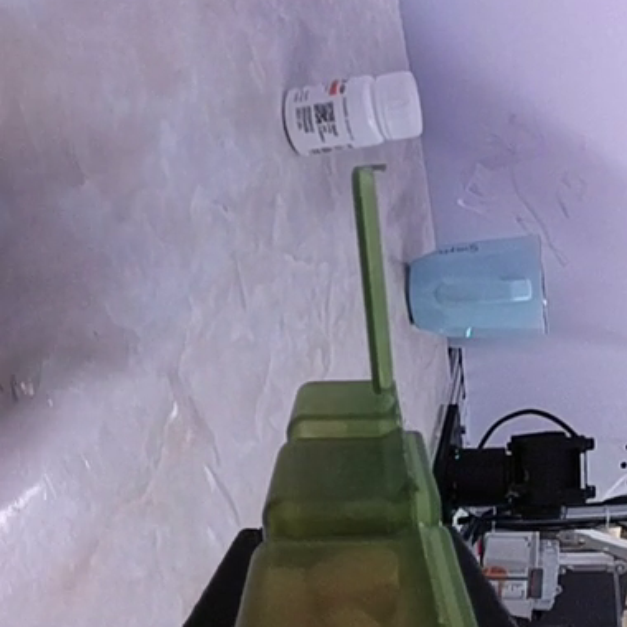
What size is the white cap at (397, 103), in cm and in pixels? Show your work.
True size ≈ 2.9 cm
Endpoints: (392, 74), (403, 139)
Size in pixels = √((403 − 392)² + (139 − 74)²) = 66 px
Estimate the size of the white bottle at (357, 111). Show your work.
True size ≈ 6.1 cm
Endpoints: (284, 123), (419, 102)
Size in pixels = √((419 − 284)² + (123 − 102)²) = 137 px
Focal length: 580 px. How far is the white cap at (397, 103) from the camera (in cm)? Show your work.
Depth = focal length × true size ÷ size in pixels = 580 × 2.9 ÷ 66 = 25.5 cm
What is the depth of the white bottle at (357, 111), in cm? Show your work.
Depth = focal length × true size ÷ size in pixels = 580 × 6.1 ÷ 137 = 25.8 cm
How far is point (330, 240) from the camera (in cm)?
30.7
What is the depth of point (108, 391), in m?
0.137
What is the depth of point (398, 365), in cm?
43.2
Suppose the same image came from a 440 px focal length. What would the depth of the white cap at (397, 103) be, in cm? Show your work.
Depth = focal length × true size ÷ size in pixels = 440 × 2.9 ÷ 66 = 19.3 cm
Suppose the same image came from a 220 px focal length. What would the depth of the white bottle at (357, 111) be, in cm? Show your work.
Depth = focal length × true size ÷ size in pixels = 220 × 6.1 ÷ 137 = 9.8 cm
